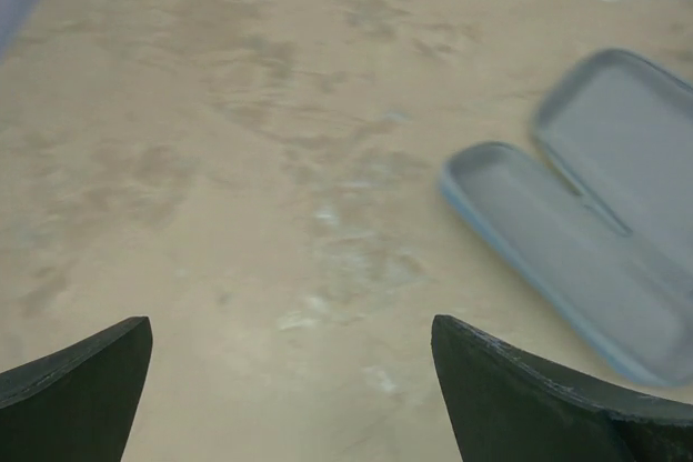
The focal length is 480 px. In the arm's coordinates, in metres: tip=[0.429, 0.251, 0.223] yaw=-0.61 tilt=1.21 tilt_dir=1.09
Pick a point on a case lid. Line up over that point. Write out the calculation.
Case lid: pixel (628, 240)
Going straight down, the gripper lands at: (392, 382)
Error right in the picture ≈ 0.162 m
Error up in the picture ≈ 0.079 m
Picture right, in the arm's axes = (cos(yaw), sin(yaw)) = (cos(-0.61), sin(-0.61)) = (0.820, -0.573)
Picture up, in the arm's axes = (-sin(yaw), cos(yaw)) = (0.573, 0.820)
Move = error right · picture right + error up · picture up = 0.162 · (0.820, -0.573) + 0.079 · (0.573, 0.820) = (0.178, -0.028) m
New position = tip + move = (0.429, 0.251) + (0.178, -0.028) = (0.607, 0.223) m
Distance to move = √(0.178² + (-0.028)²) = 0.180 m
Already lined up (within 0.02 m)? 0.180 ≥ 0.02, so no
